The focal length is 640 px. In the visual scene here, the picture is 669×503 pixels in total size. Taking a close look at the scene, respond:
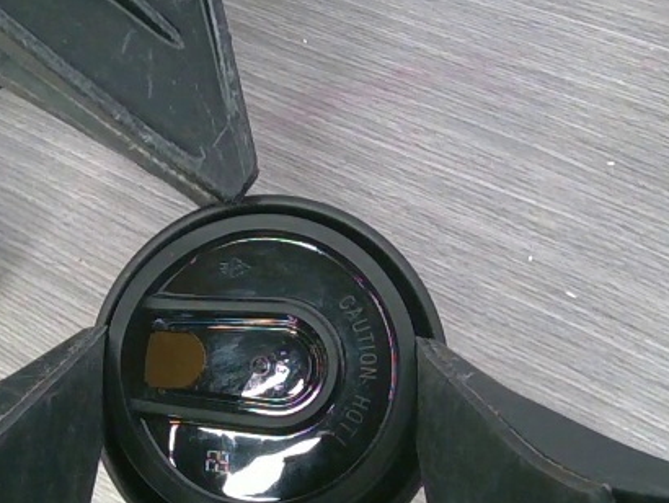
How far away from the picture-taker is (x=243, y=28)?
1.087 ft

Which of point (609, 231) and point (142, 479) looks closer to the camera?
point (142, 479)

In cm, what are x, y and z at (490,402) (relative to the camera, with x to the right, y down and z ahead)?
(2.5, 2.4, 10.4)

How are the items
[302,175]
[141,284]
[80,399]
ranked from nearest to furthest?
[80,399] → [141,284] → [302,175]

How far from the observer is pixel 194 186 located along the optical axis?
0.489ft

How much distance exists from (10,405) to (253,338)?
5.8 centimetres

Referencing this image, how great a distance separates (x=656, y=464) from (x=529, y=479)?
0.049ft

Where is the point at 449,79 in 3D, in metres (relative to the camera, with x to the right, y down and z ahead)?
(0.054, -0.081, 0.314)

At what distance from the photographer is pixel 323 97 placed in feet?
1.027

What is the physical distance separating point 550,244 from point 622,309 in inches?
1.50

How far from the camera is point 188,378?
13.9 centimetres

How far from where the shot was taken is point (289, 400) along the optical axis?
135 mm

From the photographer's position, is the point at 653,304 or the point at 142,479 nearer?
the point at 142,479

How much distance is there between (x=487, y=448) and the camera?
9.8 centimetres

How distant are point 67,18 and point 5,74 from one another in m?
0.041

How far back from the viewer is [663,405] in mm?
253

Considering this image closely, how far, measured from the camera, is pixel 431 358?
132 millimetres
